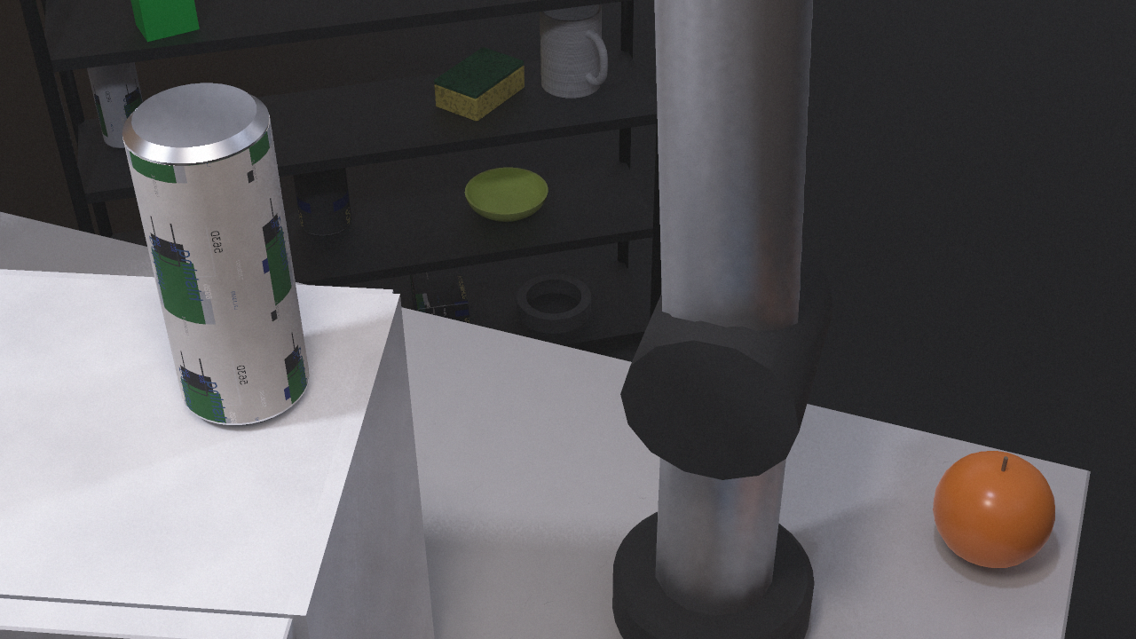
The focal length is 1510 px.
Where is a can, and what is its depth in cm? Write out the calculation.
Pixel: (219, 250)
Edges: (186, 84), (261, 421)
Span in pixels = √((261 − 186)² + (421 − 84)²) = 345 px
Real span ≈ 13.9 cm
Distance = focal length × real span / span in pixels = 1510 × 13.9 / 345 = 60.8 cm
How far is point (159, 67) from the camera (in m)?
2.642
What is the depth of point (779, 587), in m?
0.858
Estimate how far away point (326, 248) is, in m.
1.911
